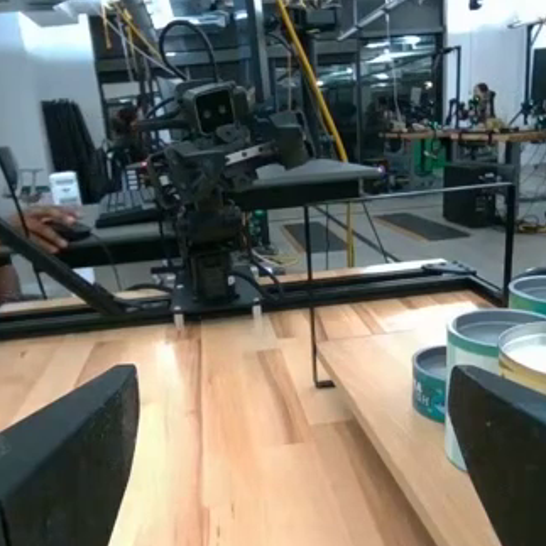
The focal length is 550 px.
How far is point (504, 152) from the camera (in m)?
4.782
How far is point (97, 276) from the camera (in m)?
1.085
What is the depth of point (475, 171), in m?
4.726
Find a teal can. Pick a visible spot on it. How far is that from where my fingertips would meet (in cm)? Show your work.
Where the fingertips would meet: pixel (305, 385), depth ≈ 10.9 cm
Teal can: pixel (430, 360), depth ≈ 39.9 cm
Forward = object depth - fingertip depth = 39.9 - 10.9 = 29.0 cm
Right of the fingertips ≈ 11.9 cm
Down from the fingertips ≈ 3.2 cm
Distance = √(forward² + right² + down²) = √(29.0² + 11.9² + 3.2²) = 31.5 cm
